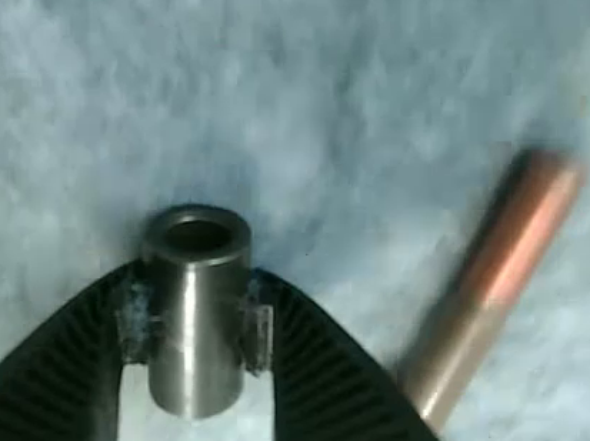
[request] Judging from the image, how far is the sleeve located at (197, 321) from the bolt located at (489, 281), in centimeters? Round it. Just the number.
[reply] 6
[request] Actual length of the sleeve, please. (Unit: centimeters) Round it. Just the number.
[reply] 4
[request] Is the sleeve more than 4.1 centimetres in width?
[reply] No.
